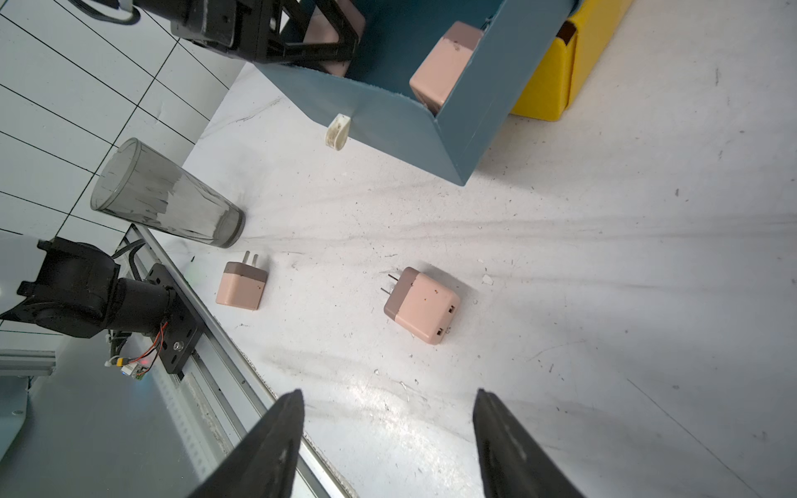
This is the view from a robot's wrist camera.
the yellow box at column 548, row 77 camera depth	20.0 centimeters
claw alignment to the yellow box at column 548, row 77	11.3 centimeters to the right, then 10.1 centimeters up
